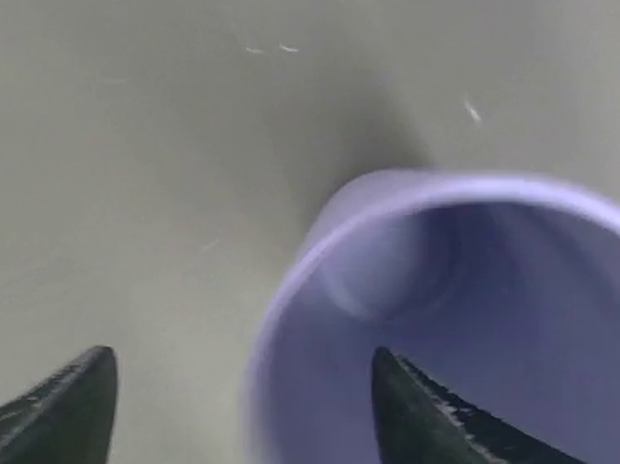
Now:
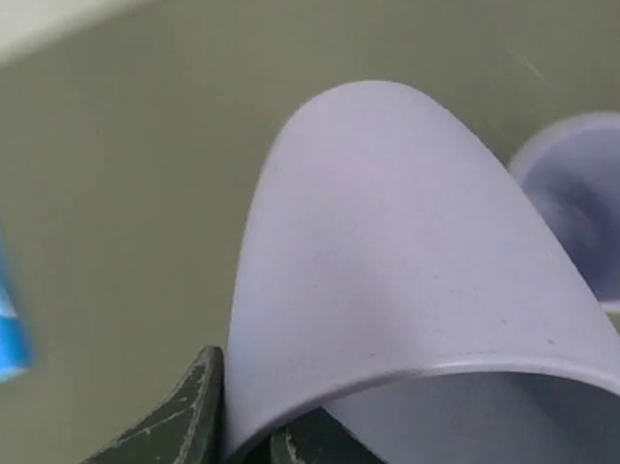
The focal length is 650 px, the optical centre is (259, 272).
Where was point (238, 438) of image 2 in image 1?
on the gripper
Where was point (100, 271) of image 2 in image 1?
out of view
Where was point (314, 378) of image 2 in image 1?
moved
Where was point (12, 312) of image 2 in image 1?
out of view
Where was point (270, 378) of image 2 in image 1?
moved
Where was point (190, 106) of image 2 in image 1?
out of view
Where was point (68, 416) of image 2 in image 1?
out of view
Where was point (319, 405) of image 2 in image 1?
on the gripper
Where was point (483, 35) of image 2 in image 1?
out of view
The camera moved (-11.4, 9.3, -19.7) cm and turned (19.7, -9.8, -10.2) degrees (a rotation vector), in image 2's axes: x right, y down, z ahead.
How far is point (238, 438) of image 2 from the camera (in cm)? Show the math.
In image 1: it moves with the camera, so can't triangulate
Estimated depth ≈ 10.3 cm
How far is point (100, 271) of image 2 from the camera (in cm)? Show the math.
In image 1: out of view, so can't triangulate
Estimated depth ≈ 49.7 cm
